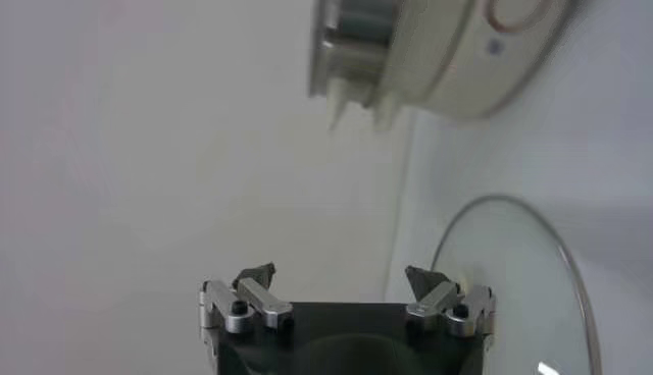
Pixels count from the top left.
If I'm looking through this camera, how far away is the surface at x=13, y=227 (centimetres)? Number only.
67.2

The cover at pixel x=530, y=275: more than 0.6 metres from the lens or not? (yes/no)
No

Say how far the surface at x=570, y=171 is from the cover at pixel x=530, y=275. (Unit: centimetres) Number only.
10.1

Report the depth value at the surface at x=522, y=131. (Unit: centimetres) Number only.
34.7

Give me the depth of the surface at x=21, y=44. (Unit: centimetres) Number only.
64.4

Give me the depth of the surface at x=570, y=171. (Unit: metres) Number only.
0.280

